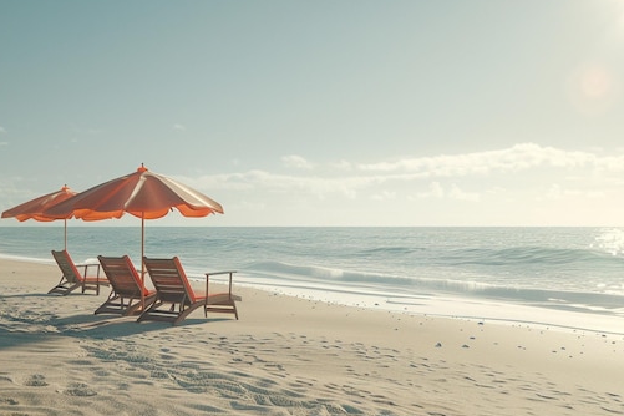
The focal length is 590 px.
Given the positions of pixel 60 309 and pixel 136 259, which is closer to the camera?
pixel 60 309

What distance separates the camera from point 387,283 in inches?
856

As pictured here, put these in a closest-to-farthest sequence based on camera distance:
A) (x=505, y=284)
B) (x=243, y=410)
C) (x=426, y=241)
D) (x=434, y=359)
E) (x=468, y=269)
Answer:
(x=243, y=410), (x=434, y=359), (x=505, y=284), (x=468, y=269), (x=426, y=241)

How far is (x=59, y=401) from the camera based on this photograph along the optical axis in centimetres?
399

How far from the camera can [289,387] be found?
4.91 metres

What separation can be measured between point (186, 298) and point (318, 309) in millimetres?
3955

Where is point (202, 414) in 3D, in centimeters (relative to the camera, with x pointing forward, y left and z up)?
(397, 74, -139)

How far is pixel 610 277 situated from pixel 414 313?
1680cm

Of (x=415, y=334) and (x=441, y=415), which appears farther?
(x=415, y=334)

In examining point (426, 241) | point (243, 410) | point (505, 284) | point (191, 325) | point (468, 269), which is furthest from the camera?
point (426, 241)

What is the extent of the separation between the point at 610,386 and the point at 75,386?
539 centimetres

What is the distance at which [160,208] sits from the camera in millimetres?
8312

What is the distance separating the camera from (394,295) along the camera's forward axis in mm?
17115

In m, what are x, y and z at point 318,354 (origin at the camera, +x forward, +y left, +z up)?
(6.87, -0.07, -1.70)

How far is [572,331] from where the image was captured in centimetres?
1085

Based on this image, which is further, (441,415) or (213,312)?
(213,312)

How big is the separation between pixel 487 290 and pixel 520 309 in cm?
474

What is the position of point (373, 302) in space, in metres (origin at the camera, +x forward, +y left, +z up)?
(15.23, -1.56, -2.42)

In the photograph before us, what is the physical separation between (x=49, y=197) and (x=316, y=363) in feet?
26.4

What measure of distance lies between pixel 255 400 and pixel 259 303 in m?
8.18

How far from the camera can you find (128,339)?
23.4 ft

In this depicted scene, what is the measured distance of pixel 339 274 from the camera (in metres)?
25.2

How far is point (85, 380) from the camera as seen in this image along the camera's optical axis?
468 cm
